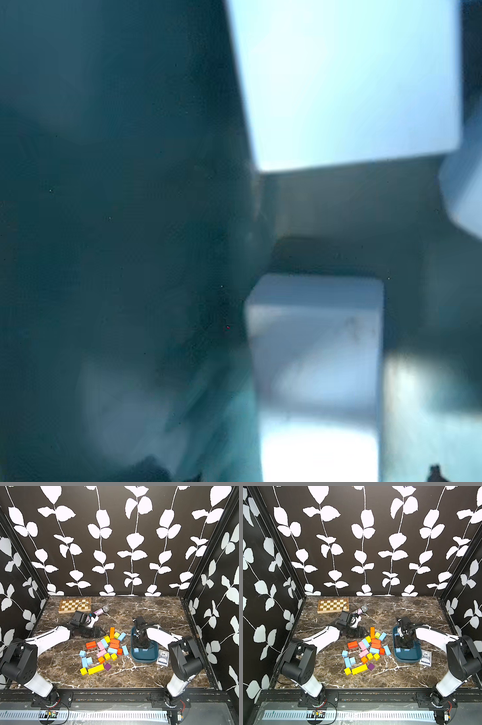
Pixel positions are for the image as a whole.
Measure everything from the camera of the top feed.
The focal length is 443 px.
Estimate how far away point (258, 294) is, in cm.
9.5
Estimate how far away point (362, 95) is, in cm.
6.1
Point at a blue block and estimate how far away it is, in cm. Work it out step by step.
Location: (320, 403)
Edge pixels: (257, 409), (382, 410)
Apparent size = √((382 − 257)² + (410 − 409)²) = 125 px
True size ≈ 2.8 cm
Depth = focal length × true size / apparent size = 443 × 2.8 / 125 = 9.9 cm
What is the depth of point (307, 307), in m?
0.090
